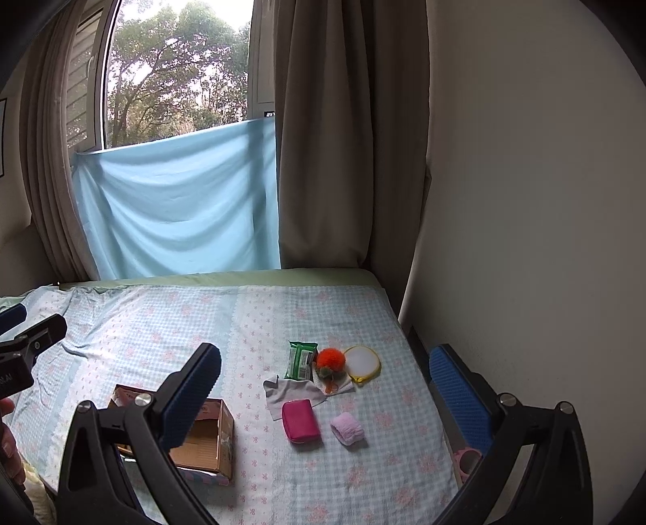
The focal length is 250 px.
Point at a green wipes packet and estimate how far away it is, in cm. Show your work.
Position in the image: (300, 360)
Edge pixels: (288, 359), (312, 362)
Span in the image = √((312 - 288)² + (362 - 359)²) = 24 px
Actual span ≈ 6.3 cm
Depth = focal length × actual span / span in the image = 250 × 6.3 / 24 = 65.6 cm
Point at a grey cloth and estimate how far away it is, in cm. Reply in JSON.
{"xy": [292, 391], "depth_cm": 59.0}
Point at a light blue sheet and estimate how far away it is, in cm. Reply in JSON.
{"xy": [174, 201], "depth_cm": 102.4}
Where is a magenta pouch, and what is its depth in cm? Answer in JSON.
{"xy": [300, 420], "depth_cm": 48.1}
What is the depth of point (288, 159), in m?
0.787
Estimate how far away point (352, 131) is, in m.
0.709
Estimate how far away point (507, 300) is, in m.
0.489
